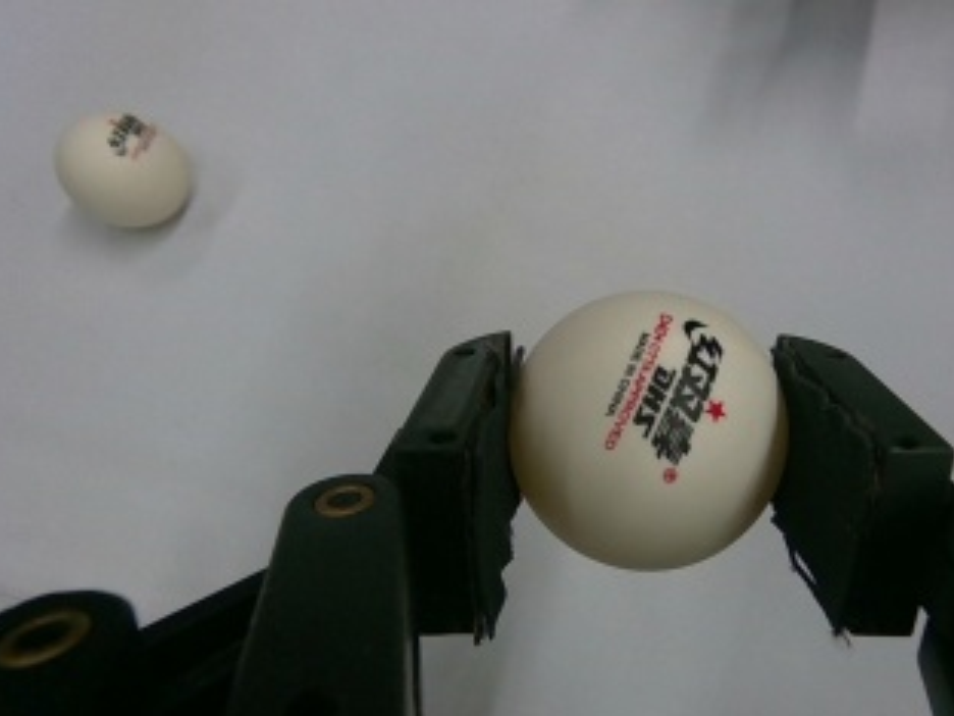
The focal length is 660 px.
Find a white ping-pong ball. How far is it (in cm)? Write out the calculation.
Position in the image: (120, 160)
Opposite edges: (123, 114), (123, 224)
Size in the image = 224 − 114 = 110 px
Actual size ≈ 3.7 cm
Depth = focal length × actual size ÷ size in the image = 660 × 3.7 ÷ 110 = 22.2 cm
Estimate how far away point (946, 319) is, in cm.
25.3
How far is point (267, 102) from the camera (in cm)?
27.3
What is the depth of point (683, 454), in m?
0.071
